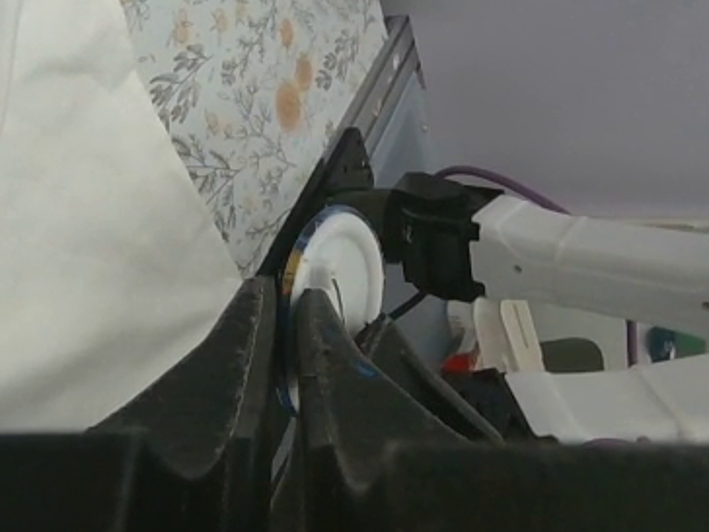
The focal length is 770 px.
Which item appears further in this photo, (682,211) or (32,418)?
(682,211)

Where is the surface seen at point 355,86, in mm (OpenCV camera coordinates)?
(1, -166, 699)

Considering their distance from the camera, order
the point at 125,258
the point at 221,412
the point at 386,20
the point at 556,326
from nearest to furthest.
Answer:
the point at 221,412, the point at 125,258, the point at 386,20, the point at 556,326

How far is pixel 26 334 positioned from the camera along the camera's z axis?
34.0 centimetres

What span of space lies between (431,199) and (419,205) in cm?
1.1

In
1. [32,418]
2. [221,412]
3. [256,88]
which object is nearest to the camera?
[221,412]

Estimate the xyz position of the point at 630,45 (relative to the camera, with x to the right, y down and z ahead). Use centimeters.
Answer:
(27.2, -21.8, 76.2)

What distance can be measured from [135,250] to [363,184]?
0.329m

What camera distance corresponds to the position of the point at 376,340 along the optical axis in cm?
16.5

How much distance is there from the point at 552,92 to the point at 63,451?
84.6cm

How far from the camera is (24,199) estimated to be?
0.335m

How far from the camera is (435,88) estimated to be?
2.837 ft

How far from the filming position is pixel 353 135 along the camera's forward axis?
26.90 inches

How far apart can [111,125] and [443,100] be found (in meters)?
0.549

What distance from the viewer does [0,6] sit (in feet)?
1.018

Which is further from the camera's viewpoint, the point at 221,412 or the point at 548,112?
the point at 548,112

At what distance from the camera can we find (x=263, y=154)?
54.6 centimetres

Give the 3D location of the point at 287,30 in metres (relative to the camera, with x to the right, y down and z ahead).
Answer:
(-0.051, -0.181, 0.572)

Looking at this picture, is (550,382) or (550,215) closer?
(550,382)

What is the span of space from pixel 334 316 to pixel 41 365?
0.883ft

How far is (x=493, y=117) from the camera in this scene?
872 mm

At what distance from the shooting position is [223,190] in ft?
1.631

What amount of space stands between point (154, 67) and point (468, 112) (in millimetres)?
514
